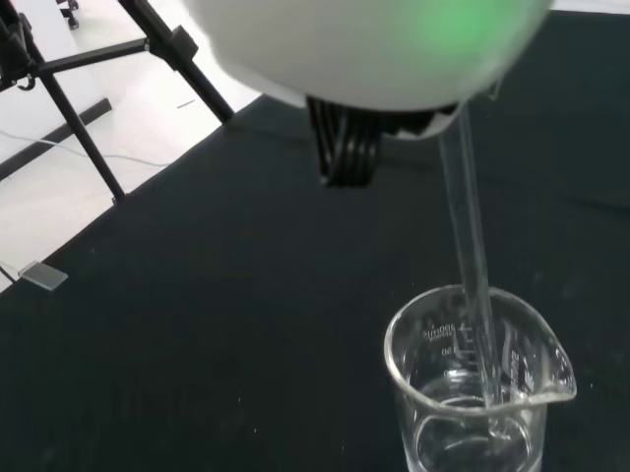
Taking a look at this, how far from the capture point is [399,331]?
262 mm

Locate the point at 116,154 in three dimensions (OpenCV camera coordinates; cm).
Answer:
(-69.6, -28.6, 209.4)

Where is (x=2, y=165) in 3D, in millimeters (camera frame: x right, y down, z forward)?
(-1097, -249, 2114)

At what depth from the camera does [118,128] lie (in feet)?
7.354

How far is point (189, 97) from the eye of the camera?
91.86 inches

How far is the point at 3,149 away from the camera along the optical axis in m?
2.115

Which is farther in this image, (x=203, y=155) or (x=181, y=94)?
(x=181, y=94)

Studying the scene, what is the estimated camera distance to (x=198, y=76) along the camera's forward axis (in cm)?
64.4

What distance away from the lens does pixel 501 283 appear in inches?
15.66

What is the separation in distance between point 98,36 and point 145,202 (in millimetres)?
2851

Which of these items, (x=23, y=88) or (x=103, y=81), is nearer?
(x=23, y=88)

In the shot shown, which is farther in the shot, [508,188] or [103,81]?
[103,81]

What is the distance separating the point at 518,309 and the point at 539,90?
0.377m

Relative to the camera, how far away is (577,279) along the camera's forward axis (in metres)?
0.390

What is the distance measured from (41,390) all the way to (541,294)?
13.02 inches

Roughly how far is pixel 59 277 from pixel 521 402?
388 millimetres

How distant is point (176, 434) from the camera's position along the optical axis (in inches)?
13.96

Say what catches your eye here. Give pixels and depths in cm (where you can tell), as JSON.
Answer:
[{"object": "black tripod", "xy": [96, 56], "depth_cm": 63.0}, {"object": "small clear beaker", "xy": [475, 394]}, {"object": "glass rod", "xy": [471, 265]}]
